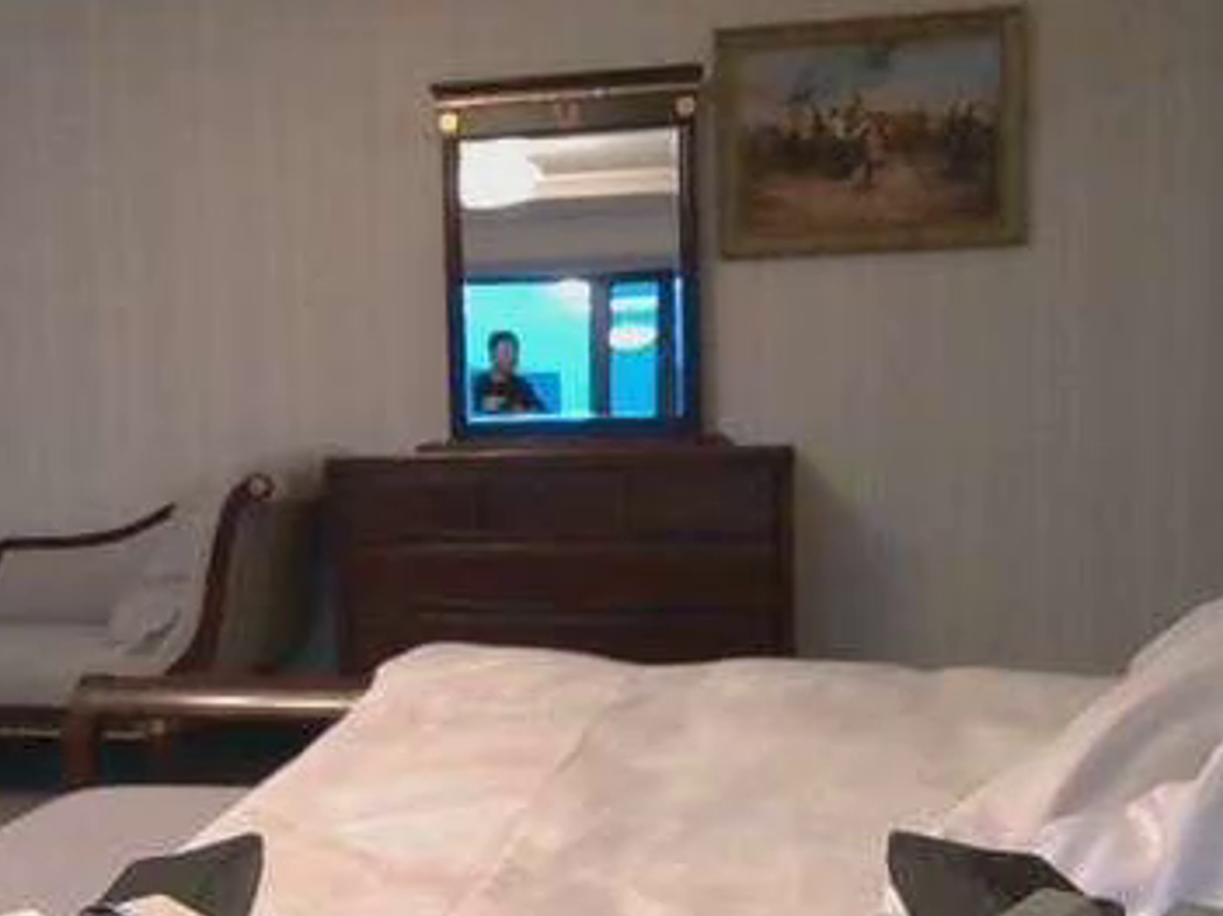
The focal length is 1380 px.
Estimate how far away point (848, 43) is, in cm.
350.4
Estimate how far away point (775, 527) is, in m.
3.19
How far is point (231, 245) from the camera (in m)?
3.82
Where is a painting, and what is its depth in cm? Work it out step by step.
Position in the image: (872, 130)
Edge pixels: (724, 141), (1023, 125)
Apparent span = √((1023 - 724)² + (141 - 125)²) = 299 px
Physical span ≈ 74.8 cm
Distance = focal length · physical span / apparent span = 1380 · 74.8 / 299 = 345.2 cm
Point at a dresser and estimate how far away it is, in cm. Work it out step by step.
Position in the image: (618, 548)
Edge pixels: (337, 561), (790, 546)
Apparent span = √((790 - 337)² + (561 - 546)²) = 453 px
Physical span ≈ 108.9 cm
Distance = focal length · physical span / apparent span = 1380 · 108.9 / 453 = 331.7 cm
